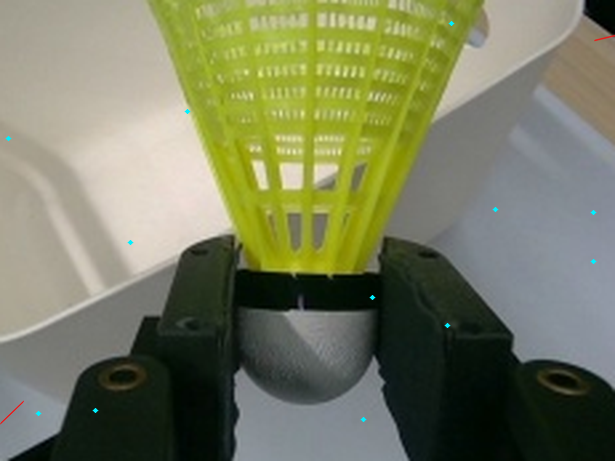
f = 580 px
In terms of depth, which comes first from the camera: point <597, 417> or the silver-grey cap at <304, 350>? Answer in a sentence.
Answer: The closer one is point <597, 417>.
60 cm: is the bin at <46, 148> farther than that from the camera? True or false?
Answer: false
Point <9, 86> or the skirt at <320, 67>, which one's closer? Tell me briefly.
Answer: The skirt at <320, 67>.
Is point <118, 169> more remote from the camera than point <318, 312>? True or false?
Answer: true
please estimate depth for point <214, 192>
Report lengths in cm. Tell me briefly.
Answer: Close to 34 cm.
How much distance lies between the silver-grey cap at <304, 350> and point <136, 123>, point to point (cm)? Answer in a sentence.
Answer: It's about 29 cm.
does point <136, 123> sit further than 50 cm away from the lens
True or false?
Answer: false
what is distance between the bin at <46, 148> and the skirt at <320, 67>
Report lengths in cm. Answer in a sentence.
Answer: I'd say 29 cm.
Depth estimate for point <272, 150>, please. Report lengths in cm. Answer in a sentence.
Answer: Point <272, 150> sits about 9 cm away.
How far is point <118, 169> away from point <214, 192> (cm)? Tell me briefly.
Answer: Roughly 6 cm in a straight line.
